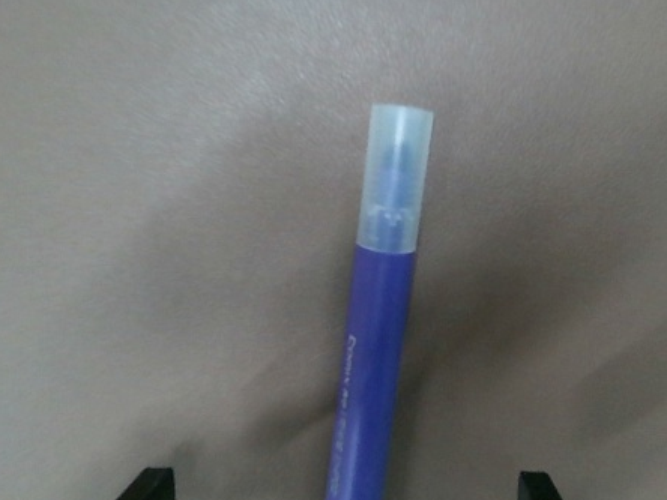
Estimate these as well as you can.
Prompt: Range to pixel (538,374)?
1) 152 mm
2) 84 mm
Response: 1) 152 mm

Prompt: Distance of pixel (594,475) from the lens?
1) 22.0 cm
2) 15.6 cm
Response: 2) 15.6 cm

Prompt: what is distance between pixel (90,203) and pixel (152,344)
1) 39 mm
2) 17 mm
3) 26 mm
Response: 1) 39 mm

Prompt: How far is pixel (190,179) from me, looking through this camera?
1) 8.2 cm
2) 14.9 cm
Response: 2) 14.9 cm

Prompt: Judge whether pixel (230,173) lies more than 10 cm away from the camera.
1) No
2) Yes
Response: 2) Yes

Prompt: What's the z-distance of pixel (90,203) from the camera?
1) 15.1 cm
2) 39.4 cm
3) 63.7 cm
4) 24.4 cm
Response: 1) 15.1 cm

